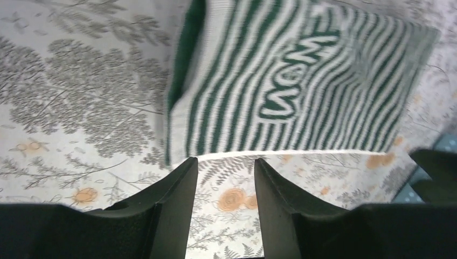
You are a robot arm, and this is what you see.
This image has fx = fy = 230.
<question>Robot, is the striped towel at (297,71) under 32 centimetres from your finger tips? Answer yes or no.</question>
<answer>Yes.</answer>
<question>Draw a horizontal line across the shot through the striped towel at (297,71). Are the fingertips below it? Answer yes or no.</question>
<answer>Yes.</answer>
